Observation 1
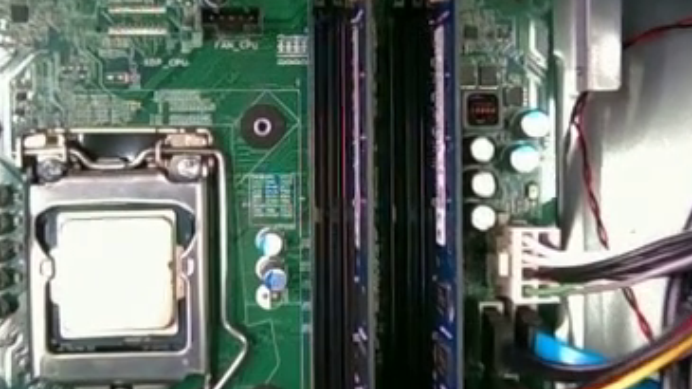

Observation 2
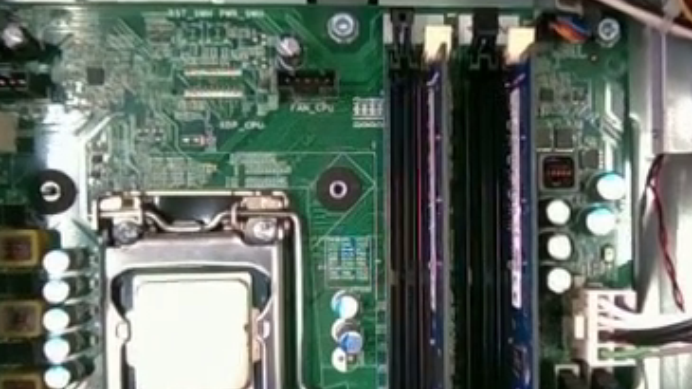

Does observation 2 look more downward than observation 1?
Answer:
no
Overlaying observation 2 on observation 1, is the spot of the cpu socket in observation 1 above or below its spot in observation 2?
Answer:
above
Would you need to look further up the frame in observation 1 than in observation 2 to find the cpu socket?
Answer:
yes
